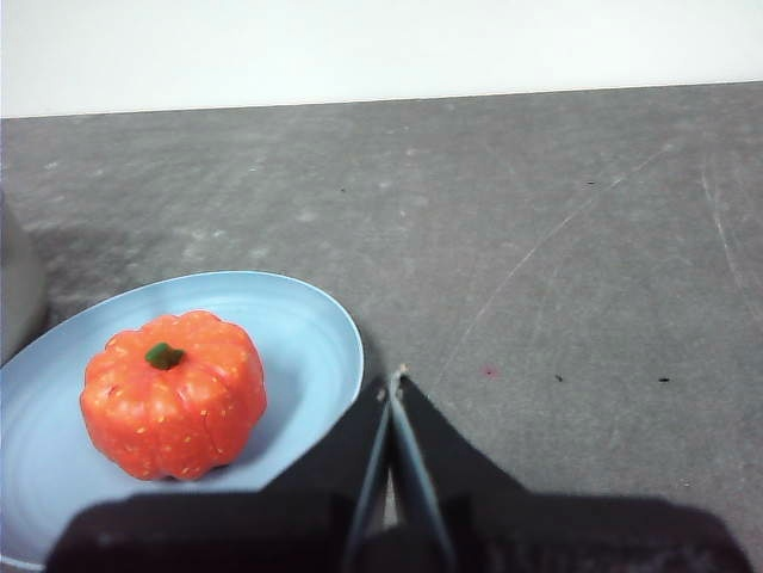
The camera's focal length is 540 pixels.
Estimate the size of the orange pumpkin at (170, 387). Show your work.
Actual size ≈ 7.6 cm
Opposite edges: (145, 324), (204, 472)
Size in the image = √((204 - 145)² + (472 - 324)²) = 159 px
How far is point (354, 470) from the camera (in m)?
0.08
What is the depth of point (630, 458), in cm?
24.5
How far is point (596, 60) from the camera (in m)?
0.68
